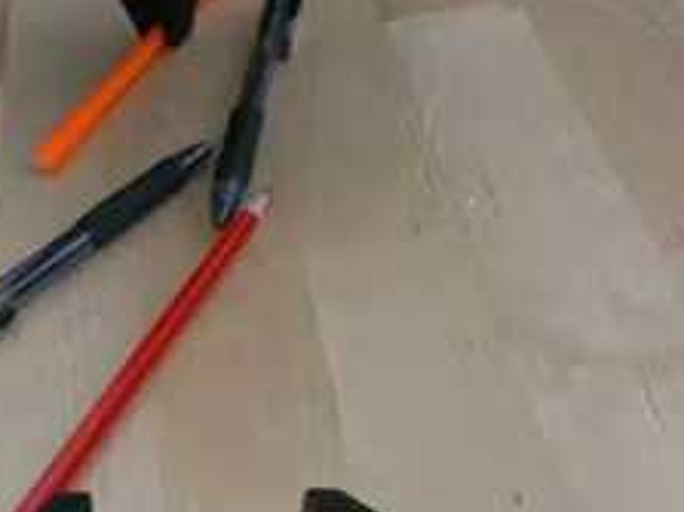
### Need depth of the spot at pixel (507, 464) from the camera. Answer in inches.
9.9 inches from the camera.

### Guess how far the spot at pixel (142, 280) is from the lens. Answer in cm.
Approximately 29.6 centimeters.

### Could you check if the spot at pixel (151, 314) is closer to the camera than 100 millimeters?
No.

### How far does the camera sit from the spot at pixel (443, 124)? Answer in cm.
34.4 centimeters or so.

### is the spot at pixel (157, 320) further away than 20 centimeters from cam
Yes.

